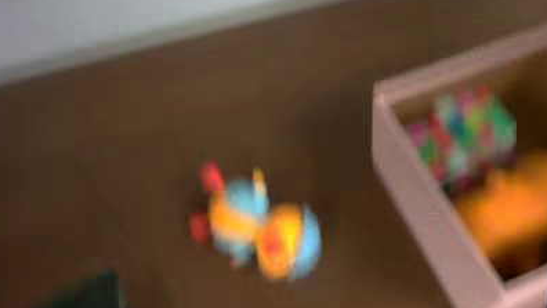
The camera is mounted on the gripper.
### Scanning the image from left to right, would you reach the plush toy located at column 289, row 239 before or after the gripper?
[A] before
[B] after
[A]

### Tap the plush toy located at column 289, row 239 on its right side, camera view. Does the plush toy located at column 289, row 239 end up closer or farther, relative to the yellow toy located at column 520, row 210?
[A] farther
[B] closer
[A]

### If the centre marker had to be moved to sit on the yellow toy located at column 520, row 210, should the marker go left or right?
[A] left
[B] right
[B]

